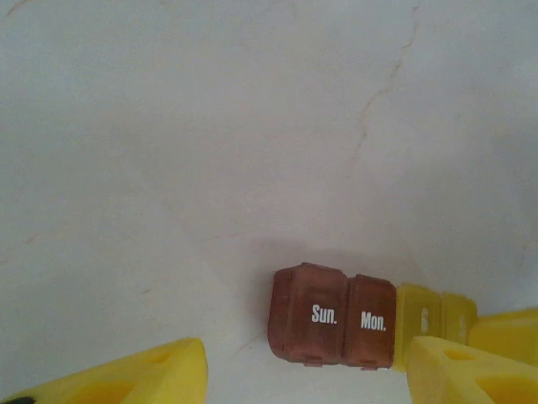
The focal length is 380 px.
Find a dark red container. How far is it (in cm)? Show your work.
Pixel: (307, 314)
Edges: (302, 362), (313, 264)
Apparent size = √((313 − 302)² + (362 − 264)²) = 99 px
True size ≈ 3.9 cm
Distance = focal length × true size ÷ apparent size = 380 × 3.9 ÷ 99 = 15.0 cm
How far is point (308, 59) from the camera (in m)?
0.21
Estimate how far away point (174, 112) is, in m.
0.16
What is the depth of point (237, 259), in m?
0.17
